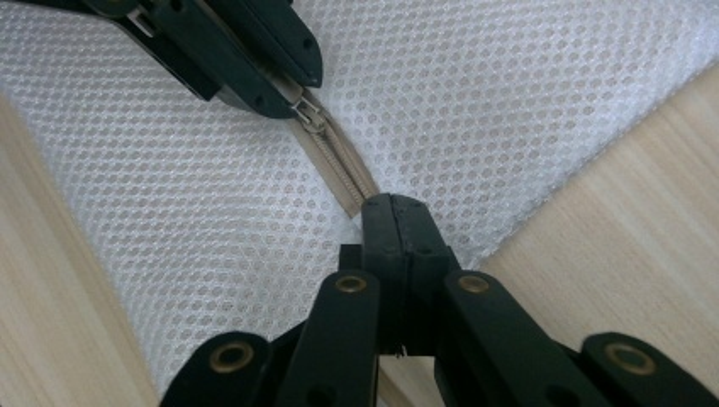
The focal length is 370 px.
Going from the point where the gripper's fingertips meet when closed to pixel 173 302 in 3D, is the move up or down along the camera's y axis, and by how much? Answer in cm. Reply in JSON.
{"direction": "down", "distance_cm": 2.1}

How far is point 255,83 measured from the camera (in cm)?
9.3

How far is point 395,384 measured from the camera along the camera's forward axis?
4.17 inches

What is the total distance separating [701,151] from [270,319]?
13.4 centimetres

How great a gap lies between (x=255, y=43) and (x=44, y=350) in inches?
4.73

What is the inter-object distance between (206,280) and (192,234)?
14mm

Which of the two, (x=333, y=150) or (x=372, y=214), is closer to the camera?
(x=372, y=214)

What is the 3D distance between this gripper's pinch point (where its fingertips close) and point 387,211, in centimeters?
2.8

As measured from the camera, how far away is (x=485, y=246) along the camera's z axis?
9.9cm

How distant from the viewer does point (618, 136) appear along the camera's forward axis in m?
0.110

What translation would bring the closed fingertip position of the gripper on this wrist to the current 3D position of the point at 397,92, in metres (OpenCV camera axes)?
(0.004, -0.042, 0.005)

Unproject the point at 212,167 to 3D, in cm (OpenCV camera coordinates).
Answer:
(-4.3, -1.1, 10.7)

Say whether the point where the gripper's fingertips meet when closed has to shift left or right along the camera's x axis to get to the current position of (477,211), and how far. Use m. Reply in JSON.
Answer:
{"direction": "right", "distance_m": 0.023}

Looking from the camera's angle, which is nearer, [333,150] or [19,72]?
[333,150]

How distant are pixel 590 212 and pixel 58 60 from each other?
0.185m

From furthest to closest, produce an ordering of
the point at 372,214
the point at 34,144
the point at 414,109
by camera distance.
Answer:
the point at 34,144 > the point at 414,109 > the point at 372,214

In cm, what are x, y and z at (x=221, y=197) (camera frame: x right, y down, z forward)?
(-3.9, -0.2, 10.6)

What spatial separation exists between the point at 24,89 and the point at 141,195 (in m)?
0.070

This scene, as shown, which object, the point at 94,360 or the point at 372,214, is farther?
the point at 94,360

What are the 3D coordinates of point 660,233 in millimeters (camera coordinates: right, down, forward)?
(88, 9, 107)

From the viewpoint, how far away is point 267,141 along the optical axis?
0.113 m

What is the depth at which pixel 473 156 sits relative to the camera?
3.97 inches

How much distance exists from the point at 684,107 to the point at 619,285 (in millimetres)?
57

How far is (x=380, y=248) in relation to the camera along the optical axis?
2.73 inches

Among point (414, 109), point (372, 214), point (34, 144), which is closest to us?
point (372, 214)

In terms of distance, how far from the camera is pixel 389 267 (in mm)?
68

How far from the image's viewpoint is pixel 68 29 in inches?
5.13
